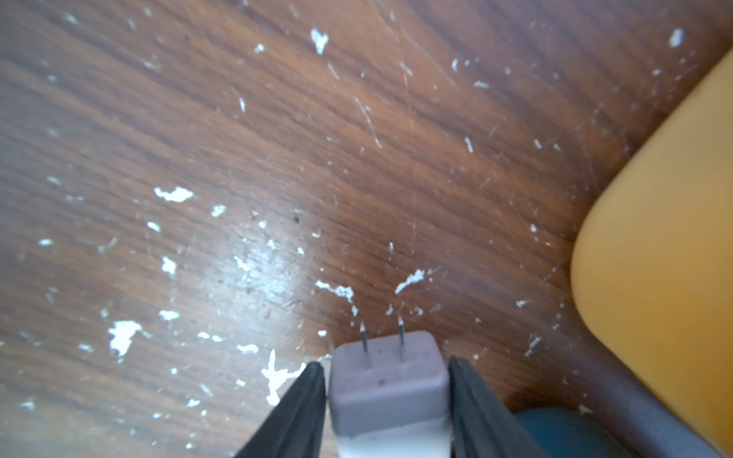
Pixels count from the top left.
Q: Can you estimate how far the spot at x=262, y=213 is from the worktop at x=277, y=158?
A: roughly 1.9 cm
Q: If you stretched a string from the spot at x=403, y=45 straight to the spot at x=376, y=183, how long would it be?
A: roughly 4.3 cm
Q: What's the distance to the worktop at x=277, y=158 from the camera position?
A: roughly 8.8 cm
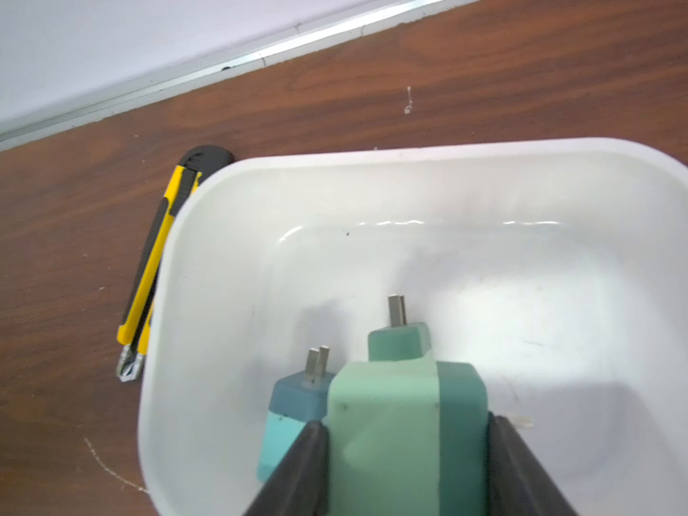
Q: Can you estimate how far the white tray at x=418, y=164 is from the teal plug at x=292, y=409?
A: roughly 12.5 cm
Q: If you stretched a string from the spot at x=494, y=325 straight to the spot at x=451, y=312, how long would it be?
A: roughly 2.5 cm
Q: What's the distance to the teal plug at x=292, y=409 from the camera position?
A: roughly 16.5 cm
